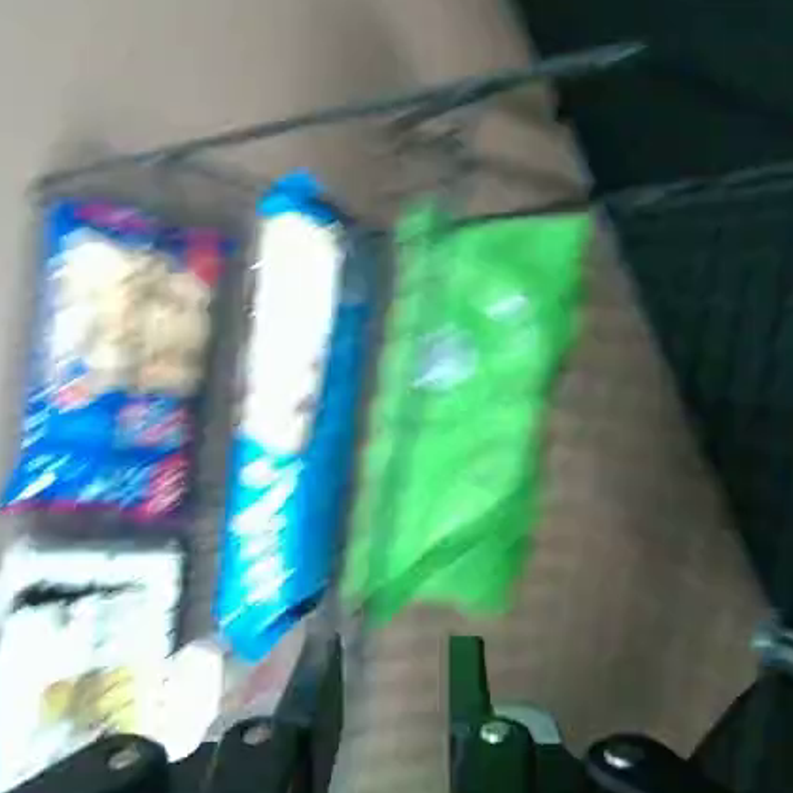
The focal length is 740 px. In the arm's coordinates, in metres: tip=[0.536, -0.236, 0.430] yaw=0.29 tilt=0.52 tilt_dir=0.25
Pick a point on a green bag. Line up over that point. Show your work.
Green bag: pixel (481, 324)
Going straight down, the gripper lands at: (146, 431)
Offset right in the picture ≈ 0.043 m
Offset up in the picture ≈ 0.072 m
Picture right, in the arm's axes = (cos(yaw), sin(yaw)) = (cos(0.29), sin(0.29)) = (0.958, 0.286)
Picture up, in the arm's axes = (-sin(yaw), cos(yaw)) = (-0.286, 0.958)
Move = offset right × picture right + offset up × picture up = 0.043 × (0.958, 0.286) + 0.072 × (-0.286, 0.958) = (0.021, 0.081) m
Goal = tip + move = (0.536, -0.236) + (0.021, 0.081) = (0.557, -0.155) m
Distance to move = √(0.021² + 0.081²) = 0.084 m
Already lined up (within 0.02 m)? 0.084 ≥ 0.02, so no
